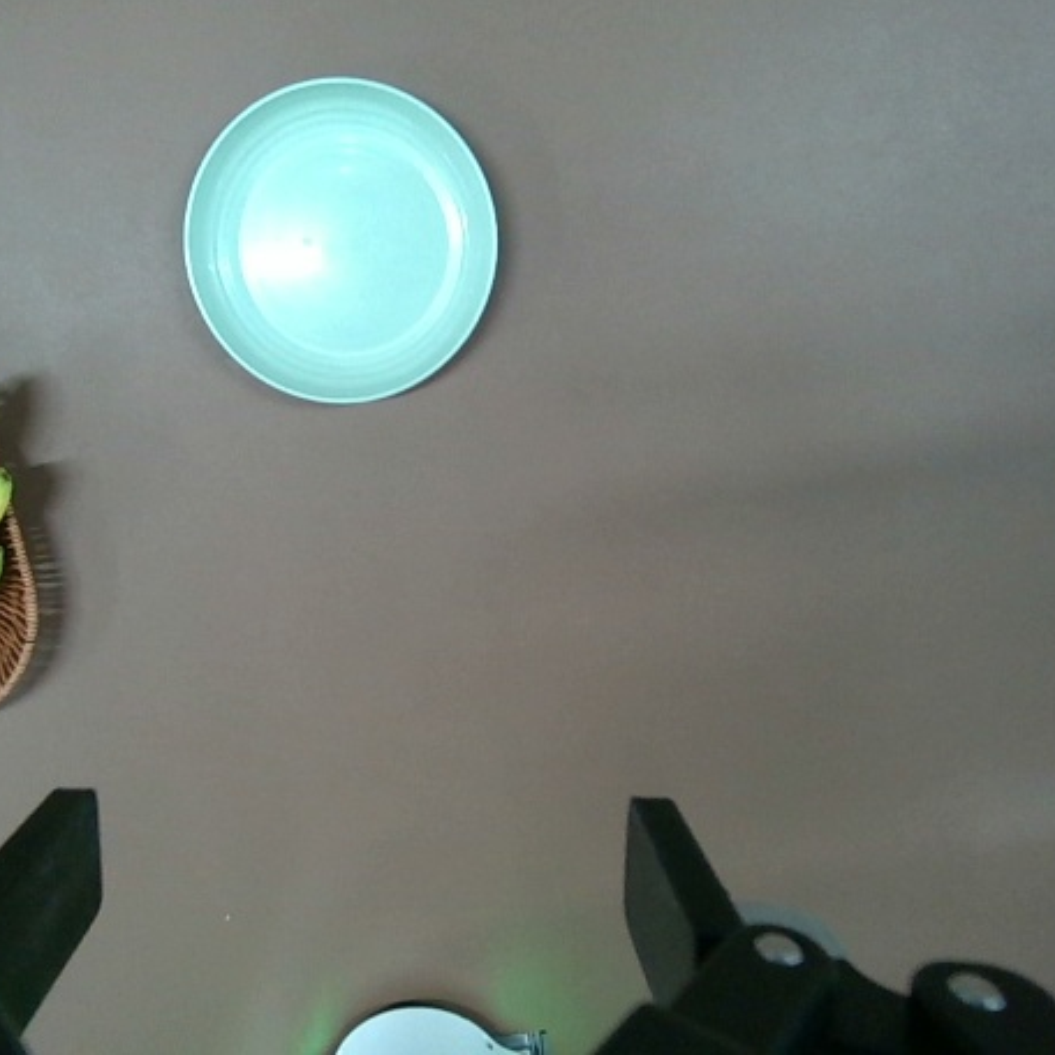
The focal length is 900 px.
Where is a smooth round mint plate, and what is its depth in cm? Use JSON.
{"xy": [338, 227], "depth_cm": 58.0}
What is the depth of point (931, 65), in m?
0.556
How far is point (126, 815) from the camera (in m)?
0.687
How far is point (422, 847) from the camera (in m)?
0.687
